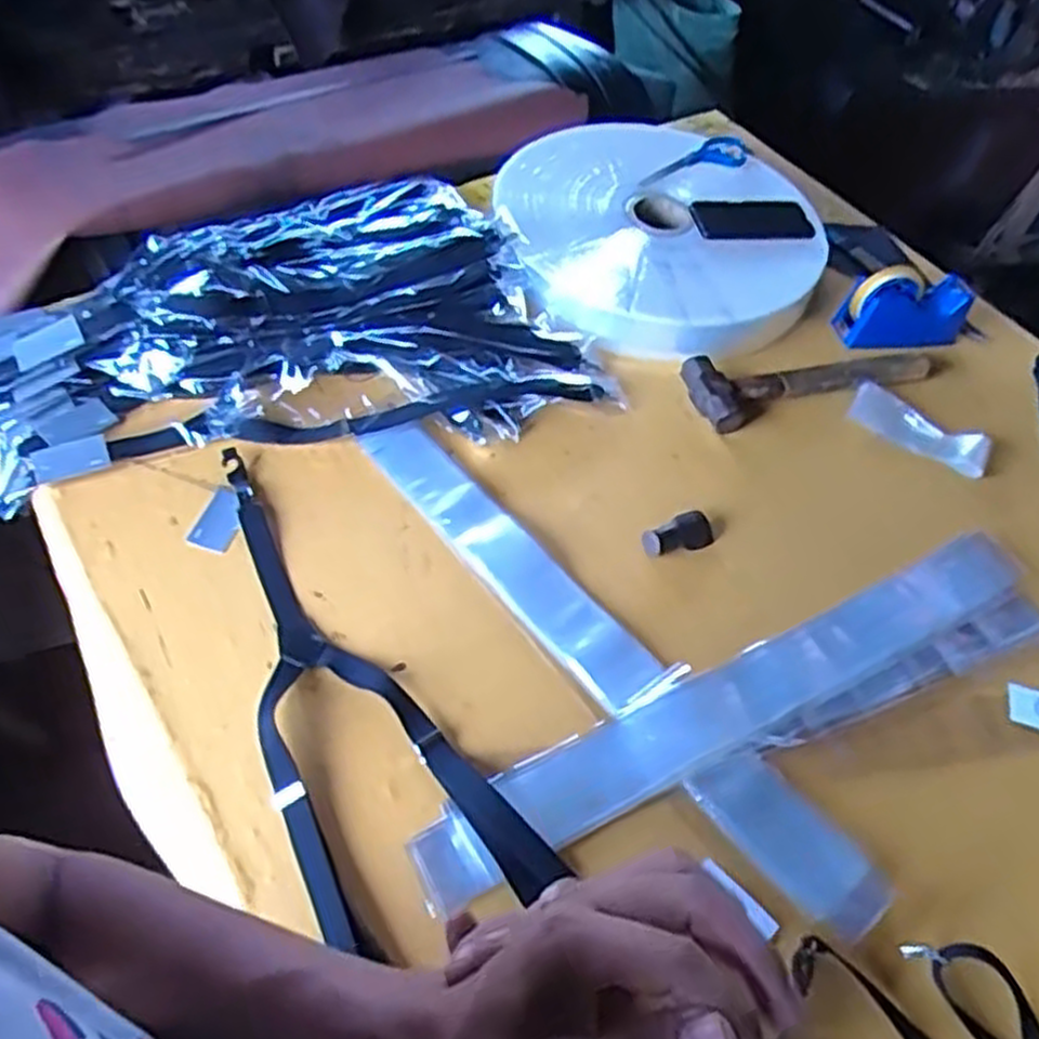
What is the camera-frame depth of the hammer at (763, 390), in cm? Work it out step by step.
Opposite edges: (680, 377), (935, 371)
Physical size parallel to the image plane ≈ 31.6 cm
Apparent size = √((935 − 680)² + (377 − 371)²) = 255 px
Focal length ≈ 850 px
Depth = focal length × physical size / apparent size = 850 × 31.6 / 255 = 105.3 cm
